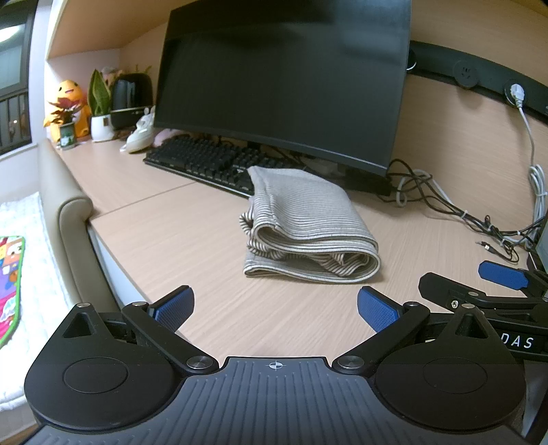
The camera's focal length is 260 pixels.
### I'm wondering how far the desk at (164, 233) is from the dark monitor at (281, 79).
About 36.5 cm.

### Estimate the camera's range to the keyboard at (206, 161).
About 56.7 cm.

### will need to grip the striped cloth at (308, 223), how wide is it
About 15.3 cm.

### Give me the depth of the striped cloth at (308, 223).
About 29.5 cm.

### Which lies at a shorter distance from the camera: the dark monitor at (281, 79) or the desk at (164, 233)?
The desk.

